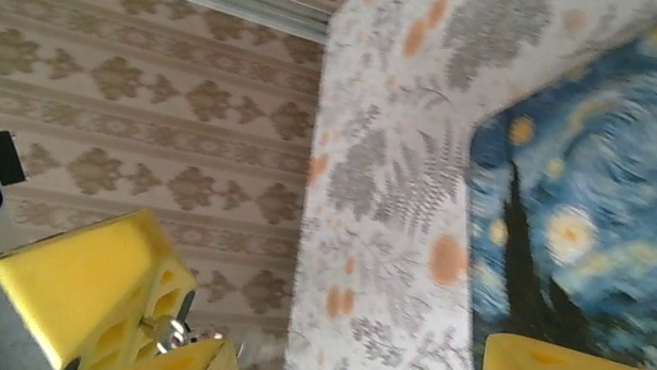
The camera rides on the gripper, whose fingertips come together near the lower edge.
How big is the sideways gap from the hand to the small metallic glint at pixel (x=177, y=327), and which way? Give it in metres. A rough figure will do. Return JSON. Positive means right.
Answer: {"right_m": -0.06}
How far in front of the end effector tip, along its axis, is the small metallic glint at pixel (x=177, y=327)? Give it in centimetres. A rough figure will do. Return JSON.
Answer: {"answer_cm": 6}
